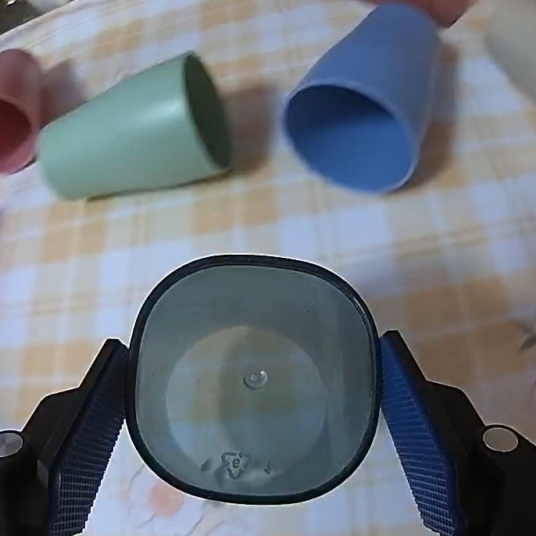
After exchanging the two side halves of this picture, would the right half contain the green cup near <155, 130>? Answer: yes
Suppose the image were accidentally flipped horizontally. Would the blue cup near <359, 112> then show up to the left or right of the green cup near <155, 130>? Answer: left
